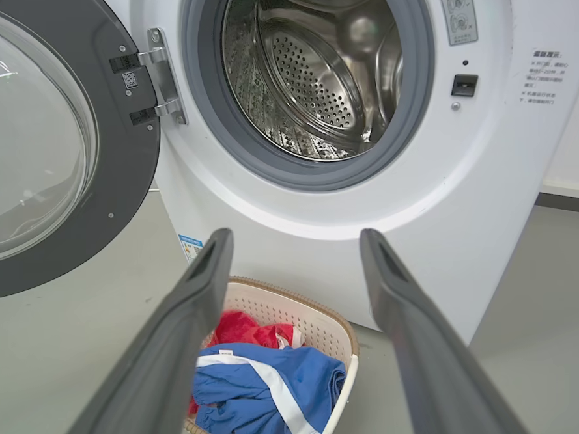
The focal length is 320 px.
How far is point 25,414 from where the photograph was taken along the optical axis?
56.8cm

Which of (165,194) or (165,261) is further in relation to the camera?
(165,261)

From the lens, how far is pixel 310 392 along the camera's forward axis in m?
0.442

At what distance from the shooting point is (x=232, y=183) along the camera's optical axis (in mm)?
565

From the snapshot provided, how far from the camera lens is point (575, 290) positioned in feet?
2.195

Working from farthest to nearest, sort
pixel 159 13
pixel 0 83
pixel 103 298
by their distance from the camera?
pixel 103 298 > pixel 159 13 > pixel 0 83

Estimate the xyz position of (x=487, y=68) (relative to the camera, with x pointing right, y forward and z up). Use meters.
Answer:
(0.193, 0.313, 0.146)

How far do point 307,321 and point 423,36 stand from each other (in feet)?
1.441

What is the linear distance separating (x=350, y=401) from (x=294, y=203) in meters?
0.349

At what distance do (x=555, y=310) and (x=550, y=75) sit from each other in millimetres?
566

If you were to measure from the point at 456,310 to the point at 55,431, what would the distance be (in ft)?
2.301

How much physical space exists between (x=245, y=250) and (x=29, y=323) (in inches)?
22.36

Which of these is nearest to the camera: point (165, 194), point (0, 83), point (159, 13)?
point (0, 83)

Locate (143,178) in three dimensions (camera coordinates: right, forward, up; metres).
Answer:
(-0.233, 0.516, 0.062)

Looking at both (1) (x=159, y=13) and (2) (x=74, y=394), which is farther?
(2) (x=74, y=394)

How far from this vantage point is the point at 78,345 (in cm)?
67.9

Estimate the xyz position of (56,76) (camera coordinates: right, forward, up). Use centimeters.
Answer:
(-28.3, 38.8, 17.1)

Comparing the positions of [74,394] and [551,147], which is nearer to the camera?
[551,147]

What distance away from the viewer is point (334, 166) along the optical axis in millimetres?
468

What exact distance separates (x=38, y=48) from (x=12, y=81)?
0.158 feet

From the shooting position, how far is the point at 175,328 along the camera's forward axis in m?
0.077

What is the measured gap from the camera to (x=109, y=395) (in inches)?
2.40

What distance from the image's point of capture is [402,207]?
443 mm
